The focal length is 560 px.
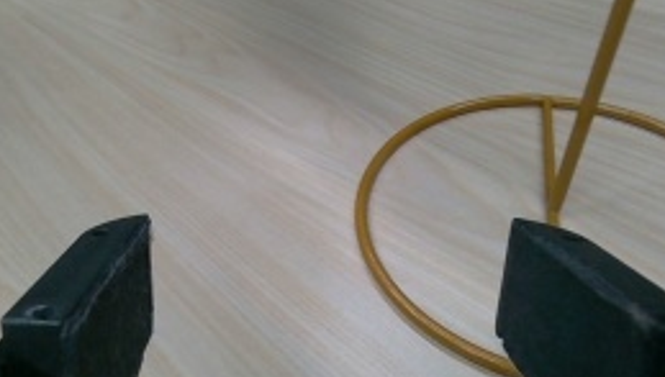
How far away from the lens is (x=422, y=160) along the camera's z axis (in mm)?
273

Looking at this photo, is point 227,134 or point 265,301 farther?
point 227,134

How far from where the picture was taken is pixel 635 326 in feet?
0.234

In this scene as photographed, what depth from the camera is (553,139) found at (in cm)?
27.4

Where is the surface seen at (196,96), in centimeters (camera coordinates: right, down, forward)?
(-8.0, -5.4, 32.4)

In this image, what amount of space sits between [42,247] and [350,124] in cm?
16.2

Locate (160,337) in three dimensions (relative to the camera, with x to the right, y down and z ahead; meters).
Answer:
(-0.066, 0.057, 0.205)

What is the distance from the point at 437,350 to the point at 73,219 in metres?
0.174

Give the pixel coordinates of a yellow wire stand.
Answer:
[586,101]

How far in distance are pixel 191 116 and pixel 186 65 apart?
57 mm

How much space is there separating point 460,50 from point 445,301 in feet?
0.594

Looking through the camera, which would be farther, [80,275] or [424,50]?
[424,50]

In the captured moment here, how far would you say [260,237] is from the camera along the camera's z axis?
0.240 metres

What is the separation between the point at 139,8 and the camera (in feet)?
1.361

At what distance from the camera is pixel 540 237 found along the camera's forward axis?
0.306ft

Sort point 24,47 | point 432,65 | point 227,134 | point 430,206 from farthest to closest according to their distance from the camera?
1. point 24,47
2. point 432,65
3. point 227,134
4. point 430,206

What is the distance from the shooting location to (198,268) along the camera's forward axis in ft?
0.753

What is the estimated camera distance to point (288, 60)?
0.345 m
